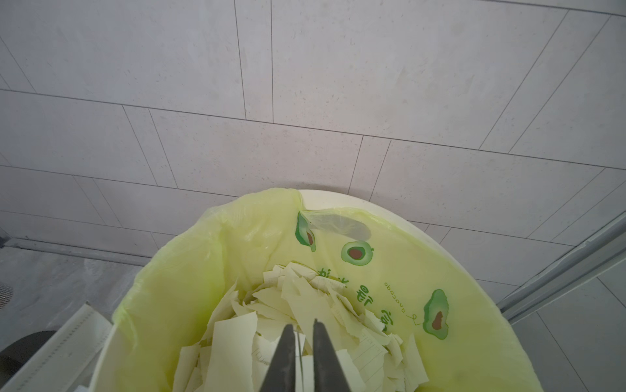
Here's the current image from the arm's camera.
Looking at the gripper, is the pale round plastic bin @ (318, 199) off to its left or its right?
right
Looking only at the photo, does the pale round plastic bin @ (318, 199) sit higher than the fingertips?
yes
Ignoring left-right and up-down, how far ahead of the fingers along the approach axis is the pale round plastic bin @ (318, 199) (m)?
~0.16 m
